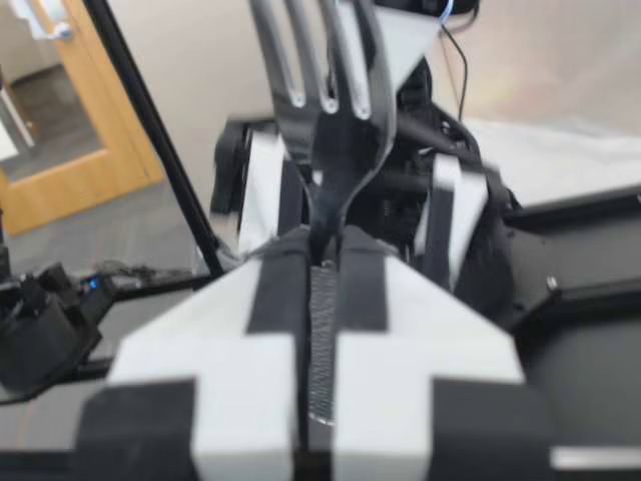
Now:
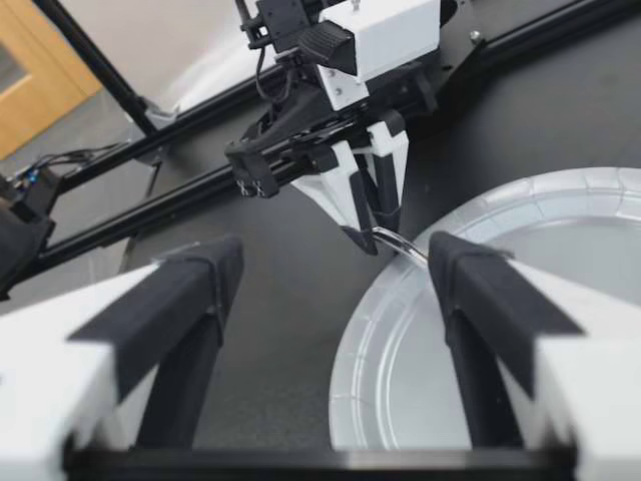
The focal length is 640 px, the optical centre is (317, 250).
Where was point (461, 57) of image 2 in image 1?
[534, 300]
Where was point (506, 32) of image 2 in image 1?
[581, 286]
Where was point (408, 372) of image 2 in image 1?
out of view
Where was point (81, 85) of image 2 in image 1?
[149, 172]
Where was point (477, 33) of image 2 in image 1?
[554, 282]
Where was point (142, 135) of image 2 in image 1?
[207, 270]
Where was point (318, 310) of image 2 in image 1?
out of view
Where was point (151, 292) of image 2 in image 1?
on the gripper
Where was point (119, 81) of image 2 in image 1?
[201, 219]
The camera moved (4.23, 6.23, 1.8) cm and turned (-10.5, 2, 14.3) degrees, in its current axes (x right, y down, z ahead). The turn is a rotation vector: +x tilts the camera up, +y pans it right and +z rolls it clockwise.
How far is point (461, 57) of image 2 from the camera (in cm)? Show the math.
In image 1: (534, 300)
Lens distortion: small
Without the rotation = (534, 300) rotated by (10.5, -2, -14.3) degrees = (503, 131)
Disparity in y = 131 - 57 = 74 px
Pixels from centre = 131 - 250 = -119 px
Depth = (focal length * move down - pixels from centre * move ahead) / disparity = (640 * 6.23 - (-119) * 1.8) / 74 = (3987.2 - (-214.2)) / 74 = 4201.4 / 74 = 56.8 cm
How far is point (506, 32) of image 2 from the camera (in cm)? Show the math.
In image 1: (581, 286)
Lens distortion: small
Without the rotation = (581, 286) rotated by (10.5, -2, -14.3) degrees = (545, 106)
Disparity in y = 106 - 32 = 74 px
Pixels from centre = 106 - 250 = -144 px
Depth = (focal length * move down - pixels from centre * move ahead) / disparity = (640 * 6.23 - (-144) * 1.8) / 74 = (3987.2 - (-259.2)) / 74 = 4246.4 / 74 = 57.4 cm
